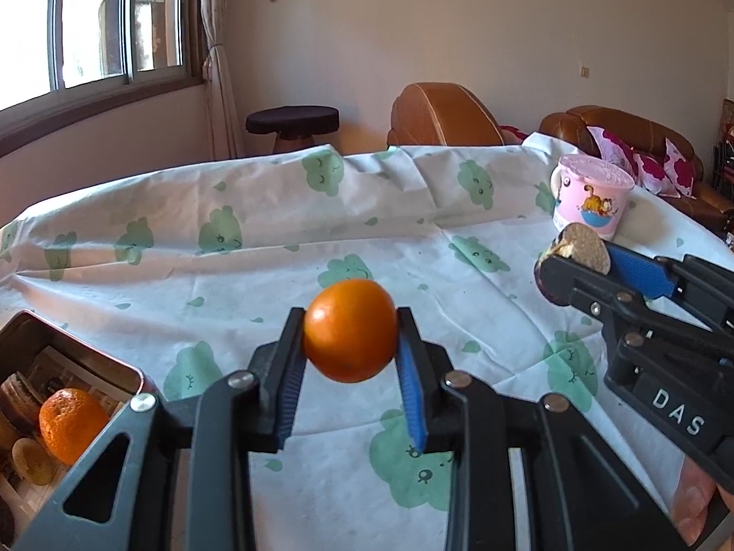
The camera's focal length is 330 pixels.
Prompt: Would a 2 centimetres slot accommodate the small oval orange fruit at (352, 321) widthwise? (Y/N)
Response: N

